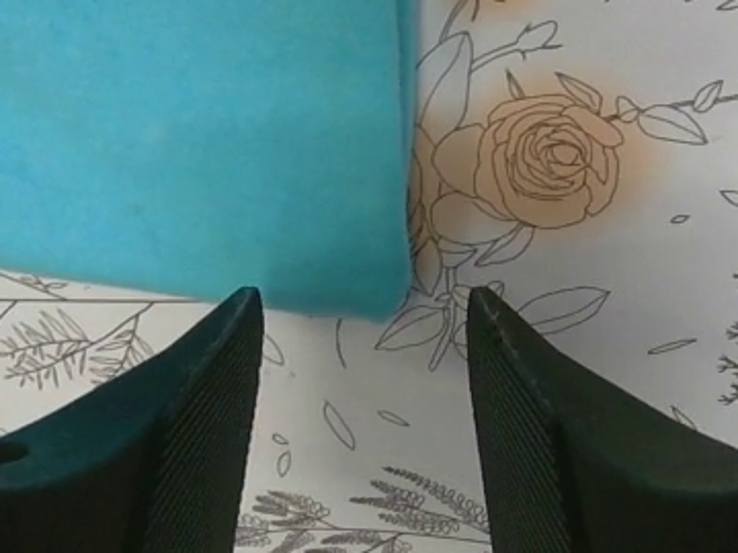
- point [273, 461] depth value: 7.8 inches
- 3D dist point [454, 209] to point [273, 461]: 3.2 inches
- point [454, 316] distance to camera: 6.6 inches
- point [27, 19] camera range: 6.4 inches
- point [365, 82] camera range: 5.7 inches
- point [575, 84] z-depth: 5.5 inches
- 3D distance between point [89, 343] and point [454, 316]: 3.7 inches
- point [89, 343] vs point [454, 209] farther: point [89, 343]
